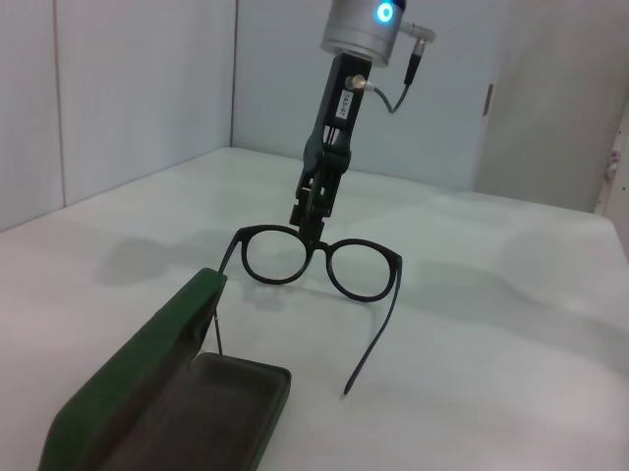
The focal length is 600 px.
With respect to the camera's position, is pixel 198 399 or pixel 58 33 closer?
pixel 198 399

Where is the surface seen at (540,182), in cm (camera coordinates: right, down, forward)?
(68.9, -16.7, 179.3)

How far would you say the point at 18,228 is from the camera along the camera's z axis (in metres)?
0.58

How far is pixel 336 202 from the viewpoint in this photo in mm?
770

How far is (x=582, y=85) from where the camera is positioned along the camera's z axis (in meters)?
1.68

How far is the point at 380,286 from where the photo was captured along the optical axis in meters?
0.55

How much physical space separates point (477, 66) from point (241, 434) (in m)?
0.66

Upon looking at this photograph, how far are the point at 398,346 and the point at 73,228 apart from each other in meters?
0.35

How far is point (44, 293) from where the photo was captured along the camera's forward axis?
1.558ft

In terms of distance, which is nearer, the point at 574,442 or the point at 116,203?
the point at 574,442

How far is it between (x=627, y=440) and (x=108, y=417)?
31.8 centimetres

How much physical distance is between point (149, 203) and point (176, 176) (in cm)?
11.5

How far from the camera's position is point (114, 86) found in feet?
2.21

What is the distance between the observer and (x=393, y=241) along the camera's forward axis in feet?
2.17

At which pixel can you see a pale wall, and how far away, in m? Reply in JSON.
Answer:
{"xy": [128, 88], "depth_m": 0.700}

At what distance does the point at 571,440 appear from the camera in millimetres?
374

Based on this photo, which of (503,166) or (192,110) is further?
(503,166)

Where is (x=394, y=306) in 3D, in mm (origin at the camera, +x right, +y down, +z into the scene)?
(75, 60, 518)
